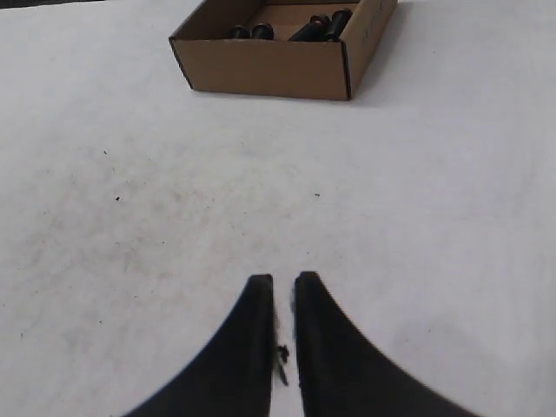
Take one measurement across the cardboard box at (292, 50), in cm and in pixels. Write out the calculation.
Physical span ≈ 16.6 cm
Edges: (172, 50), (374, 50)
Span in pixels = 374 - 172 = 202 px
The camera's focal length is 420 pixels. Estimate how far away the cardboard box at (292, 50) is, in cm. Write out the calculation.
Distance from the camera = focal length * physical span / span in pixels = 420 * 16.6 / 202 = 34.5 cm
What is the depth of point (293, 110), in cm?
33.4
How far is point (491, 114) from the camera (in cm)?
28.6
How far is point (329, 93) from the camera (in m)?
0.323
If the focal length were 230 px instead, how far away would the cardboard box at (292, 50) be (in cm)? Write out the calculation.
Distance from the camera = focal length * physical span / span in pixels = 230 * 16.6 / 202 = 18.9 cm
